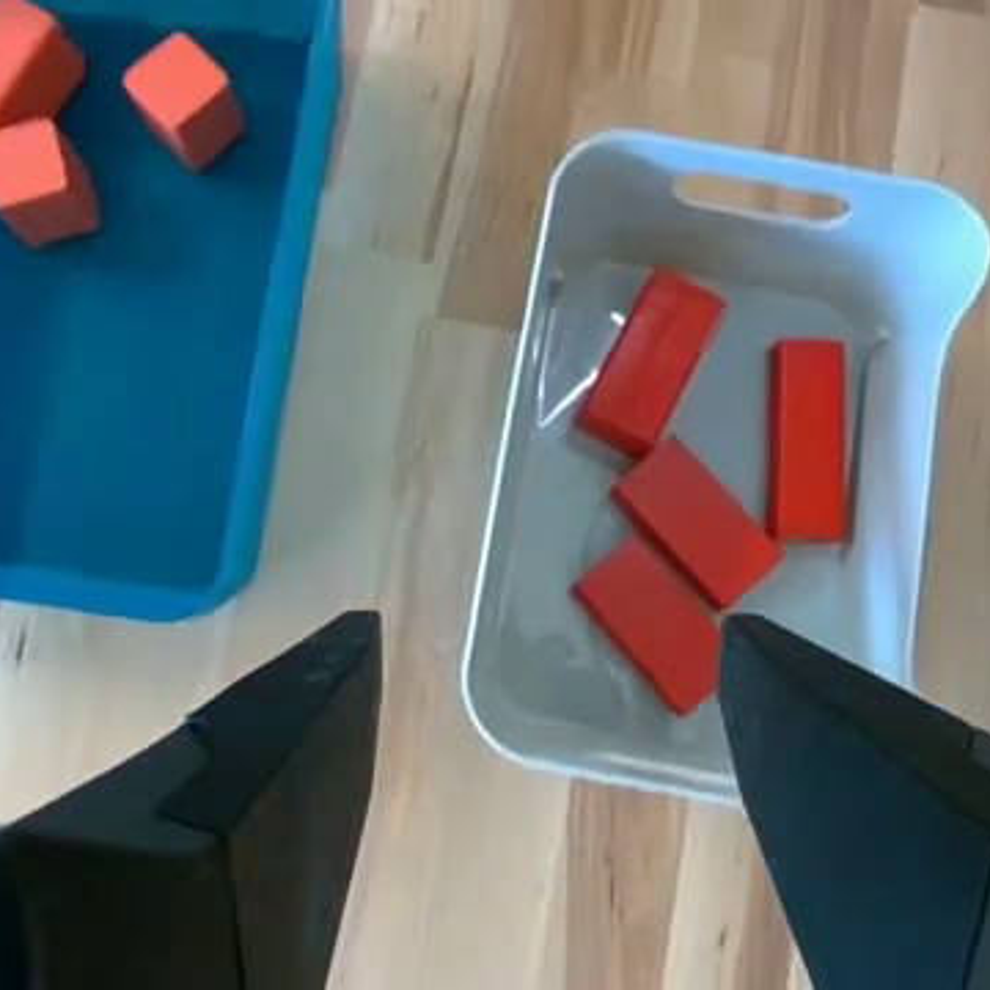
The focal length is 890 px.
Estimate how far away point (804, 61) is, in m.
0.37
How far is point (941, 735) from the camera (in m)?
0.07
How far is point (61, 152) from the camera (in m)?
0.32
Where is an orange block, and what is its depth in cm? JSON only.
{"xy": [12, 70], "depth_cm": 32.9}
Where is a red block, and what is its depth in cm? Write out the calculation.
Position in the image: (633, 595)
Opposite edges: (626, 653), (692, 595)
Span in the image = √((692 - 626)² + (653 - 595)²) = 88 px
Actual span ≈ 3.1 cm
Distance from the camera = focal length × actual span / span in the image = 890 × 3.1 / 88 = 31.4 cm
